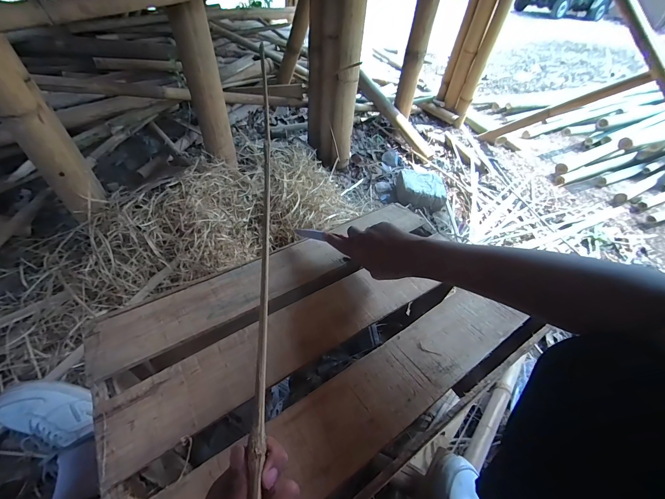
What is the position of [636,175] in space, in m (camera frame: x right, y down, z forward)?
(1.681, -0.407, 1.598)

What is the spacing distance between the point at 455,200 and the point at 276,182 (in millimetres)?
856

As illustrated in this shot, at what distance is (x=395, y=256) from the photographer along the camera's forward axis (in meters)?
0.40

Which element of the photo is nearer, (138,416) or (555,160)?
(138,416)

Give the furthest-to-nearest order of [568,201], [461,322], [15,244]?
[568,201]
[15,244]
[461,322]

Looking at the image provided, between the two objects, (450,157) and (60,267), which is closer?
(60,267)

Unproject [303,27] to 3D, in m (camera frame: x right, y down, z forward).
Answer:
(-0.130, -0.999, 1.295)

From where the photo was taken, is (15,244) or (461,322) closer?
(461,322)

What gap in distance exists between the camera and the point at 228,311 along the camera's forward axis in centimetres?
42.6

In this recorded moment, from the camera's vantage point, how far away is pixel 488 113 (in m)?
2.22

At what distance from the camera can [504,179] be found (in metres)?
1.54

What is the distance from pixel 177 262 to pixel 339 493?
2.208 ft

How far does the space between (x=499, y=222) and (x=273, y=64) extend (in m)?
1.47

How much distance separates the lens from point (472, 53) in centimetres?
163.8

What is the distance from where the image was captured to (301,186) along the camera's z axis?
42.61 inches

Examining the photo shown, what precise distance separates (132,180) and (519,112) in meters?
2.45

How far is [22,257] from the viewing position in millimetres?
846

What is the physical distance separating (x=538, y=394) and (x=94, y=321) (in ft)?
1.86

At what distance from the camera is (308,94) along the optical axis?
132.5cm

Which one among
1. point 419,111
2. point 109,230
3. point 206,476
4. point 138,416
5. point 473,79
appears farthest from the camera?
point 419,111

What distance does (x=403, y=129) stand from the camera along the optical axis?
1549 mm

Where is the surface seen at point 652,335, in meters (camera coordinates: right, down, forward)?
(0.274, 0.074, 0.247)

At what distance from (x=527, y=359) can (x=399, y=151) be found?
1184 millimetres
